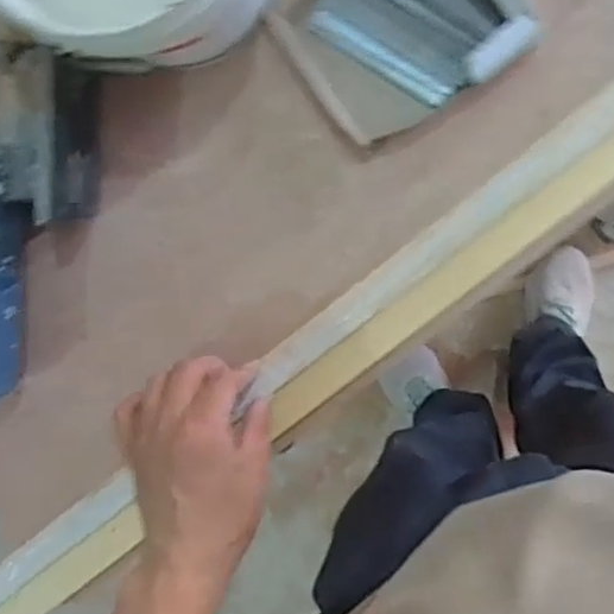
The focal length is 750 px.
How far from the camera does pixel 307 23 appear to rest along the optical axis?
497 millimetres

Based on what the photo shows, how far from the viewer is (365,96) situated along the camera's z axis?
1.646 ft

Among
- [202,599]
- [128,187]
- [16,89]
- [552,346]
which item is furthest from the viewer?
[552,346]

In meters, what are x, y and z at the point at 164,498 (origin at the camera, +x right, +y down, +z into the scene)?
(-0.083, 0.112, 0.462)

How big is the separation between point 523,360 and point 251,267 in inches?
27.52

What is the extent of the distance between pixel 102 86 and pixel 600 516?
1.390 ft

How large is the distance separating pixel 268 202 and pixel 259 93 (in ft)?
0.255

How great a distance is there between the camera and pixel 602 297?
1235mm

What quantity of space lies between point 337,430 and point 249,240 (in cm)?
80.9

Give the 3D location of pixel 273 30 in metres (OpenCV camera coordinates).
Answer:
(-0.022, -0.187, 0.497)

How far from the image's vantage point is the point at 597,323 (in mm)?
1237

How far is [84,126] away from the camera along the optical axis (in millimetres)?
536

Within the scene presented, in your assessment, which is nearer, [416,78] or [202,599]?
[202,599]

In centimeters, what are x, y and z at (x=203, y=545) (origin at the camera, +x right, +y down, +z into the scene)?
(-5.8, 13.5, 44.5)

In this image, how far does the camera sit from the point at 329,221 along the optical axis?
0.536 m

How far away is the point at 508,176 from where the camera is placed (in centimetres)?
48.7

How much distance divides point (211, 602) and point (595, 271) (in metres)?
0.969

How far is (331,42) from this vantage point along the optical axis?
499 millimetres

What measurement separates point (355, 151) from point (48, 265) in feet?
0.778

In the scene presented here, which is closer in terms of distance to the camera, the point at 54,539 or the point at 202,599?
the point at 202,599

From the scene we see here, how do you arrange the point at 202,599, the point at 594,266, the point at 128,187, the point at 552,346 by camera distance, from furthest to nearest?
the point at 594,266 → the point at 552,346 → the point at 128,187 → the point at 202,599

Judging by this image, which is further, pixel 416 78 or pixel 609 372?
pixel 609 372

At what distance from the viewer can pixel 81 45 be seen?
41.3cm
